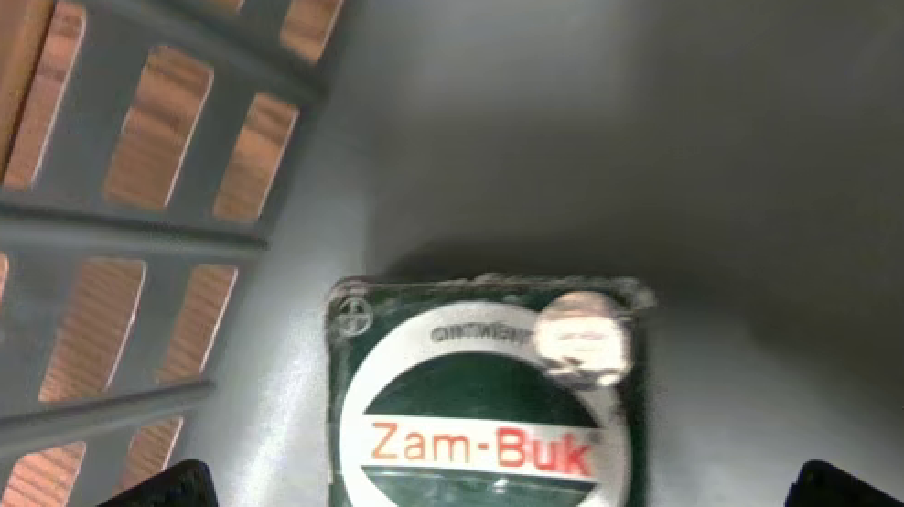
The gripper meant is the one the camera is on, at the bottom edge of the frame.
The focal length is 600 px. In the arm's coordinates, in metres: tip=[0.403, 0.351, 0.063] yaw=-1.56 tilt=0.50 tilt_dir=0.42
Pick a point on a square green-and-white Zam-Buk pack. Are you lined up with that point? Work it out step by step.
Square green-and-white Zam-Buk pack: pixel (489, 442)
Going straight down, the gripper lands at: (502, 479)
Gap right in the picture ≈ -0.003 m
Gap up in the picture ≈ 0.007 m
Picture right, in the arm's axes = (cos(yaw), sin(yaw)) = (cos(-1.56), sin(-1.56)) = (0.011, -1.000)
Picture up, in the arm's axes = (-sin(yaw), cos(yaw)) = (1.000, 0.011)
Move = gap right · picture right + gap up · picture up = -0.003 · (0.011, -1.000) + 0.007 · (1.000, 0.011) = (0.007, 0.003) m
Goal = tip + move = (0.403, 0.351) + (0.007, 0.003) = (0.410, 0.354) m
Length of the move = √(0.007² + 0.003²) = 0.008 m
Lined up (within 0.02 m)? 0.008 < 0.02, so yes
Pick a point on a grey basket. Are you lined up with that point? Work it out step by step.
Grey basket: pixel (129, 233)
Going straight down, the gripper lands at: (502, 479)
Gap right in the picture ≈ -0.060 m
Gap up in the picture ≈ 0.043 m
Picture right, in the arm's axes = (cos(yaw), sin(yaw)) = (cos(-1.56), sin(-1.56)) = (0.011, -1.000)
Picture up, in the arm's axes = (-sin(yaw), cos(yaw)) = (1.000, 0.011)
Move = gap right · picture right + gap up · picture up = -0.060 · (0.011, -1.000) + 0.043 · (1.000, 0.011) = (0.042, 0.060) m
Goal = tip + move = (0.403, 0.351) + (0.042, 0.060) = (0.445, 0.411) m
Length of the move = √(0.042² + 0.060²) = 0.073 m
Lined up (within 0.02 m)? 0.073 ≥ 0.02, so no
